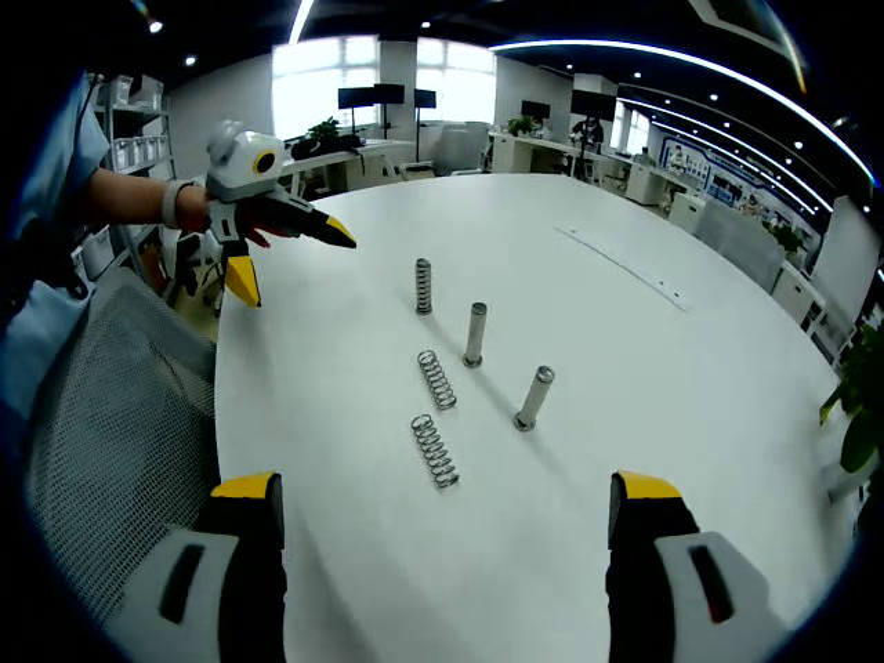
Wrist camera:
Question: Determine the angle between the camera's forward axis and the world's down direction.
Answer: 48°.

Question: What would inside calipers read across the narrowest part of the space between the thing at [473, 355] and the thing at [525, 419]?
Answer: 60 mm.

